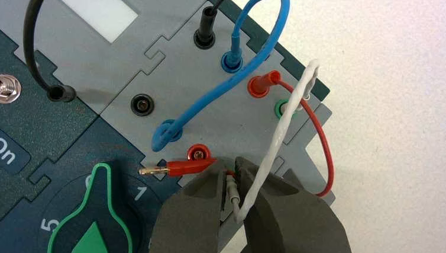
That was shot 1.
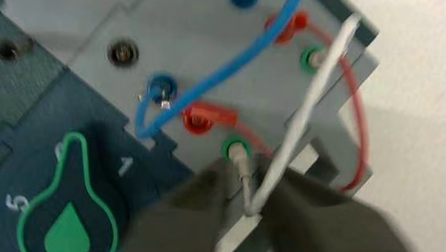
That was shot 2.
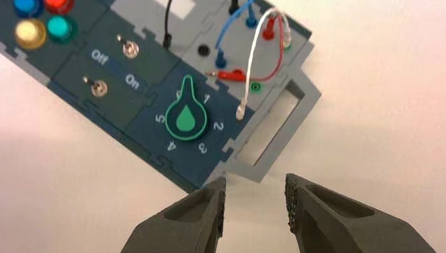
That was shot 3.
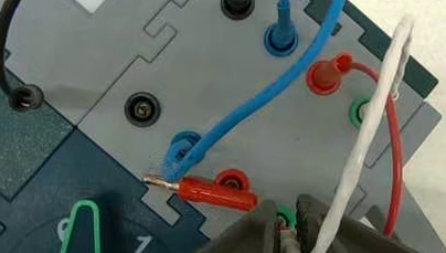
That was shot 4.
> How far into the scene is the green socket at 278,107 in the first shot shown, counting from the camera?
Roughly 6.3 inches from the viewpoint.
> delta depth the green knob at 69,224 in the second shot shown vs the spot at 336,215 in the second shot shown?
Approximately 2.4 inches.
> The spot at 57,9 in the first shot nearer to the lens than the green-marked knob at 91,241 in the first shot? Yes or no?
No
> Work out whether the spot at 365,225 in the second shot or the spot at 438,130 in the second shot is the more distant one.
The spot at 438,130 in the second shot, I'd say.
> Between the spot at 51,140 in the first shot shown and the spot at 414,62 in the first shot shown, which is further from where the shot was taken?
The spot at 414,62 in the first shot shown, I'd say.
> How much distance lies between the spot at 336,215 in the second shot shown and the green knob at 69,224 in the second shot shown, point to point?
Around 4.4 inches.
